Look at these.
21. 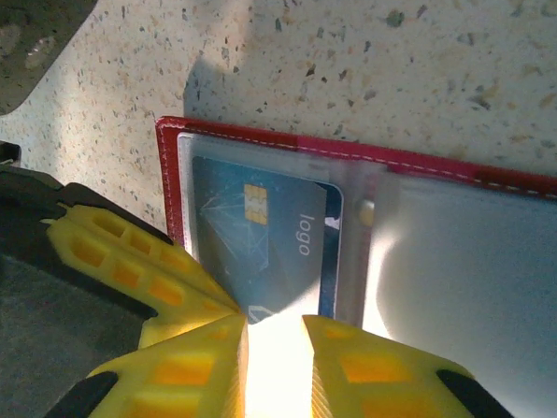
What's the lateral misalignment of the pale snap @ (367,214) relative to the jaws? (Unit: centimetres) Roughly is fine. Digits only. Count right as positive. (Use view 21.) 2
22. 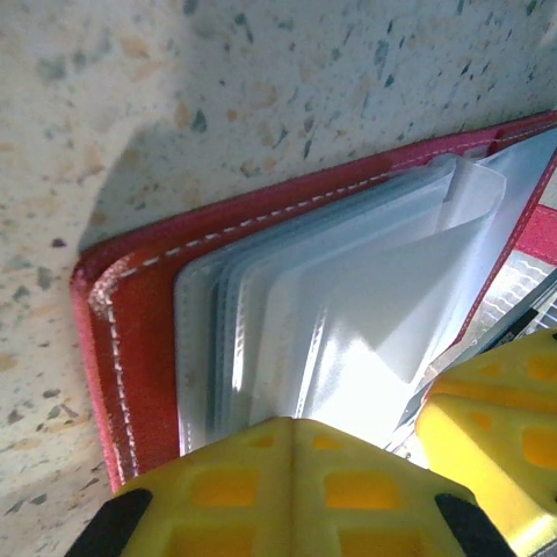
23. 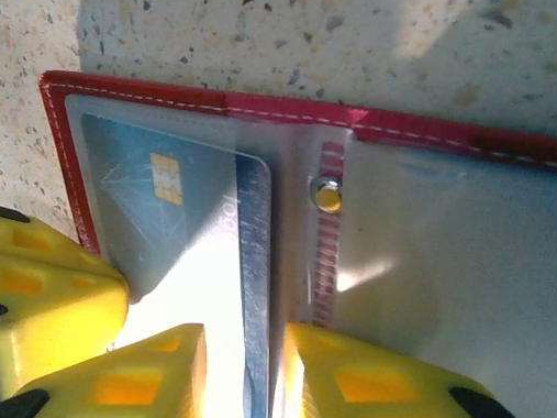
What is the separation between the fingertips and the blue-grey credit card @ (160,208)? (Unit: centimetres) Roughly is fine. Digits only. 4
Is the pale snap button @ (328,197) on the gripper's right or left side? right
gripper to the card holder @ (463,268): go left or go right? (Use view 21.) right
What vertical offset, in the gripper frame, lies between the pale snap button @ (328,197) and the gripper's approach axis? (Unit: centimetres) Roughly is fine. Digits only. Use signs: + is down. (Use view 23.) -4
